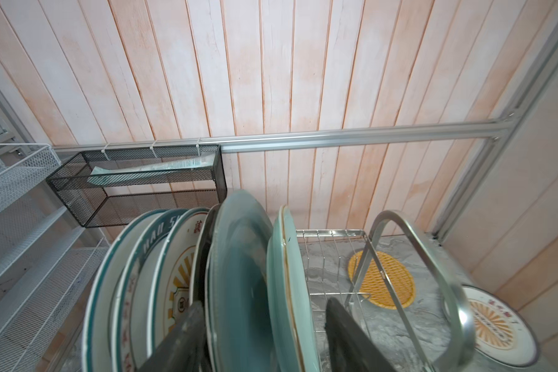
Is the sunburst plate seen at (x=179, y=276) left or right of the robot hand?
left

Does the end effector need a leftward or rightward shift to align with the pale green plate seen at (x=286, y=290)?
right

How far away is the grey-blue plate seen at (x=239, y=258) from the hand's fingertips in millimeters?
roughly 96 millimetres

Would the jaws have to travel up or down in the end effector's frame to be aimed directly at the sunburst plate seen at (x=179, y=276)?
down

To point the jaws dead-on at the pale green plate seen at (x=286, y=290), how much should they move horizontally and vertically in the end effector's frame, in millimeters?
17 millimetres to the right, then 37 millimetres down

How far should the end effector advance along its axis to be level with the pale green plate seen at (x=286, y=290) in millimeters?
roughly 41 millimetres

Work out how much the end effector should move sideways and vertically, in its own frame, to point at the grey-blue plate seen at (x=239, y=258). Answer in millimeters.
20 millimetres to the left, then 46 millimetres down

